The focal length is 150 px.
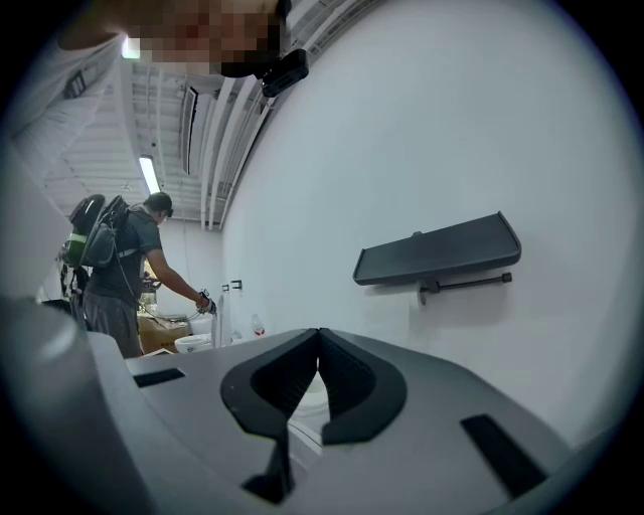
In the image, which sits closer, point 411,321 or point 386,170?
point 411,321

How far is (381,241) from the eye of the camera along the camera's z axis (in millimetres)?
357

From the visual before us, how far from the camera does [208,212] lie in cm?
262.0

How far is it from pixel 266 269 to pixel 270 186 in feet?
1.83

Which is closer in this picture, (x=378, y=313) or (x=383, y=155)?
(x=378, y=313)

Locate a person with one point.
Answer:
(121, 272)

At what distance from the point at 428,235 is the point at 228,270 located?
8.172 ft

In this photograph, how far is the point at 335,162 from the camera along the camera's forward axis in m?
0.49

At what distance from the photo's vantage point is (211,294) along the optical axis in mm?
2858

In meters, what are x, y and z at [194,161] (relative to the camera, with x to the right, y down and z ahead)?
(-1.683, -1.254, 1.451)

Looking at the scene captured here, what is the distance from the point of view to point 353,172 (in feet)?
1.39

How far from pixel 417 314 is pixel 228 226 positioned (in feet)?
9.09

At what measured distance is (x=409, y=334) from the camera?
232 millimetres

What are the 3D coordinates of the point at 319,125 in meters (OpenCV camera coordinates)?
(-0.015, -0.597, 0.564)

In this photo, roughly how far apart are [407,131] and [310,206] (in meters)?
0.42

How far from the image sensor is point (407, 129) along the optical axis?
0.945 ft

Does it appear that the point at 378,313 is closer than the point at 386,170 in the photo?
Yes

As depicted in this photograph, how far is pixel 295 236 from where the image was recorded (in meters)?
0.67
